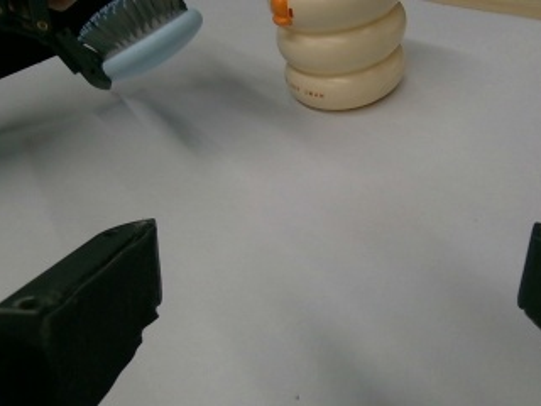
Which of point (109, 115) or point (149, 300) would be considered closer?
point (149, 300)

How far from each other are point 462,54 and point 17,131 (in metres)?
0.452

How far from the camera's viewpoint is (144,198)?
11.31 inches

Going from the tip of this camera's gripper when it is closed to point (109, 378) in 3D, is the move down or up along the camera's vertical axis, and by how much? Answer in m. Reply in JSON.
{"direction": "down", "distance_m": 0.025}

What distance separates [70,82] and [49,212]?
23.1 cm

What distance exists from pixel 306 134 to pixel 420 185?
100 millimetres

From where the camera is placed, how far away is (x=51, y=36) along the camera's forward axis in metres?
0.245

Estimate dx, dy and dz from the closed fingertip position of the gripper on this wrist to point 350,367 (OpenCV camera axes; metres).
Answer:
(0.019, 0.071, 0.059)

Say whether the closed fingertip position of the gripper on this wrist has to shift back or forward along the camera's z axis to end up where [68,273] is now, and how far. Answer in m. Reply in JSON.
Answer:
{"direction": "back", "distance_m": 0.047}

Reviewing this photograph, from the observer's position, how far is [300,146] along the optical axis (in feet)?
0.928

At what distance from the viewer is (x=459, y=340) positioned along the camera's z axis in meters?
0.164

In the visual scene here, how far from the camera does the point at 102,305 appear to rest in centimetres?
6.6

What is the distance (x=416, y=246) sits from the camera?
202mm

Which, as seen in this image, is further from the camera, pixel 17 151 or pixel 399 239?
pixel 17 151

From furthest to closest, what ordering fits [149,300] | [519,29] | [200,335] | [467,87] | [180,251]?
[519,29] → [467,87] → [180,251] → [200,335] → [149,300]

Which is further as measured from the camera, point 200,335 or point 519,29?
point 519,29

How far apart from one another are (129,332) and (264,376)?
12.2 cm

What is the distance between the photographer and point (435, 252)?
0.196 m

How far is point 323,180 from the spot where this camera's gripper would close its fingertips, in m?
0.145

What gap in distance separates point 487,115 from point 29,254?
0.347 meters

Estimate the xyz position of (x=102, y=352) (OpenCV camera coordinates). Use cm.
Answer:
(-2.9, 2.6, 6.6)

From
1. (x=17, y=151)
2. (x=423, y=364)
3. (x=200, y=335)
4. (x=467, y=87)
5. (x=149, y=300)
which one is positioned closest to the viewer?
(x=149, y=300)

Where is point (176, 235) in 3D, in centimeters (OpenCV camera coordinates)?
(-6.3, 2.2, 25.4)

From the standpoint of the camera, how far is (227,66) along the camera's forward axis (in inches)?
15.57

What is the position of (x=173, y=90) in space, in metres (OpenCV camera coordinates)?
(-0.100, -0.117, 0.390)

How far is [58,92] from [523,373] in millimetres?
512

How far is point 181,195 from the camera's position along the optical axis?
28.0 cm
